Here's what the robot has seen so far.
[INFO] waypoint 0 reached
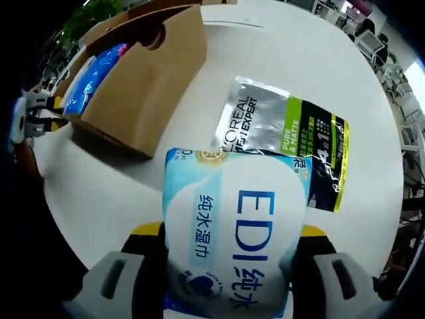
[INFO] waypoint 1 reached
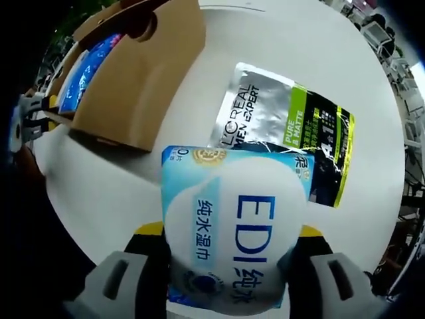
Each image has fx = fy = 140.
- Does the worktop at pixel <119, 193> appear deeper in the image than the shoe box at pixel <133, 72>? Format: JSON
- {"value": true}
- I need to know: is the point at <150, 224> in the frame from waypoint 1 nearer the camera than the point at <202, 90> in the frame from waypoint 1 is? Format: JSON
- {"value": true}
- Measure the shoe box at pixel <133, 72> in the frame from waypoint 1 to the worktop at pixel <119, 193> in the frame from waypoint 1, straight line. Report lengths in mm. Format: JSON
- {"value_mm": 130}
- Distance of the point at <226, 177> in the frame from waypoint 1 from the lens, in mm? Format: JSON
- {"value_mm": 65}
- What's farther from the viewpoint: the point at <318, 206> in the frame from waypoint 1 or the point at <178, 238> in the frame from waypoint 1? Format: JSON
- {"value": "point at <318, 206> in the frame from waypoint 1"}
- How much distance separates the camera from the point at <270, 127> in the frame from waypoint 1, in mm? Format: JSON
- {"value_mm": 122}
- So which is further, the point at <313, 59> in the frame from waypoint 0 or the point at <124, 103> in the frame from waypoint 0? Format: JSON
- {"value": "point at <313, 59> in the frame from waypoint 0"}
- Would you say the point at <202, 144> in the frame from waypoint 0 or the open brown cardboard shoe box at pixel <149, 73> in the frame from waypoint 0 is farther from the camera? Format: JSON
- {"value": "point at <202, 144> in the frame from waypoint 0"}
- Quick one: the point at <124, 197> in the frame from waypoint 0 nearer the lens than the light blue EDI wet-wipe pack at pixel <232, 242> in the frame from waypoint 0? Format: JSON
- {"value": false}
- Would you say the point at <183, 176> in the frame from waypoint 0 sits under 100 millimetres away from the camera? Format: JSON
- {"value": true}
